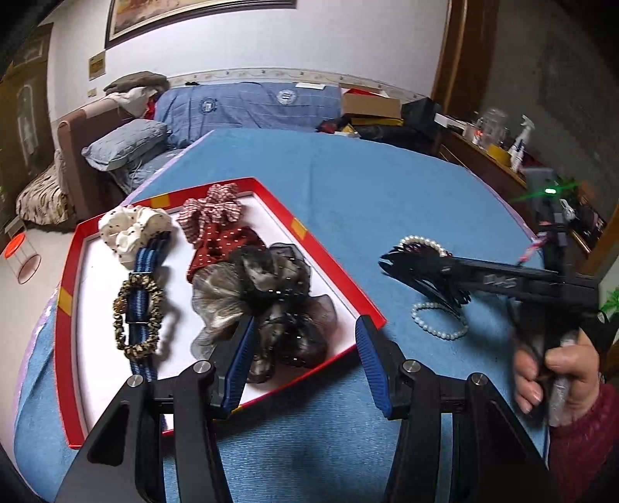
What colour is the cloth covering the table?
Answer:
Blue
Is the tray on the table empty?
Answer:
No, there are several hair accessories in it.
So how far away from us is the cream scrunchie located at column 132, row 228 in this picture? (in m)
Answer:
0.197
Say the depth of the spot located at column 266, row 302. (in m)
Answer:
0.154
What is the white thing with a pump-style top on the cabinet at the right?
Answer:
It looks like a spray or pump bottle.
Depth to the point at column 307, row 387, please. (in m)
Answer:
0.161
